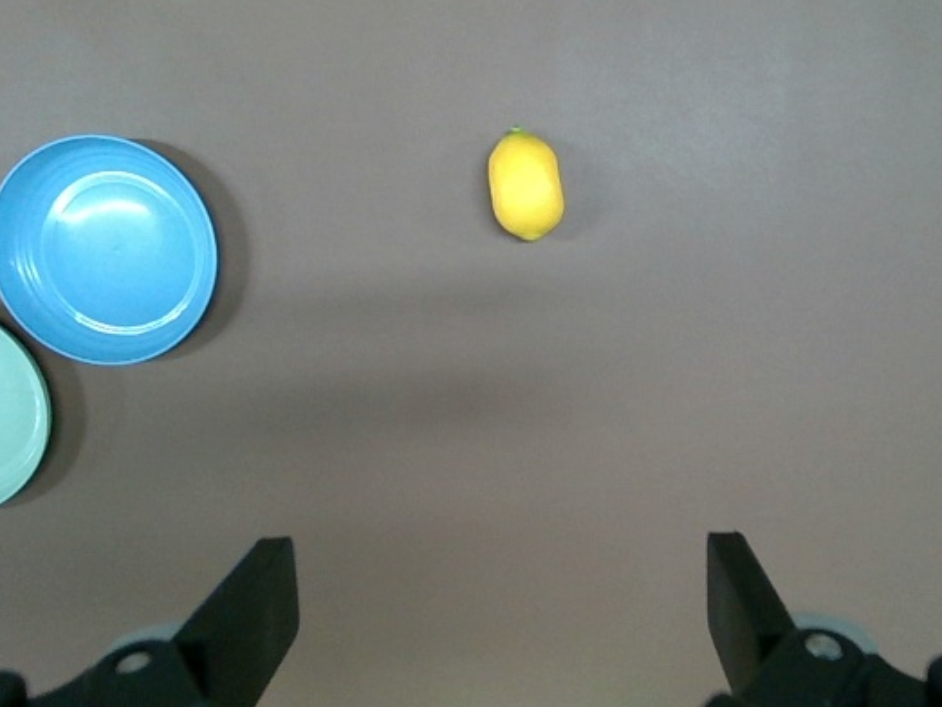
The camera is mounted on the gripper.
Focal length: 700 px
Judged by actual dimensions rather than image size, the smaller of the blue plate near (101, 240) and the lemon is the lemon.
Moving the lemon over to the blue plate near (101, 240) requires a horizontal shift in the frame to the left.
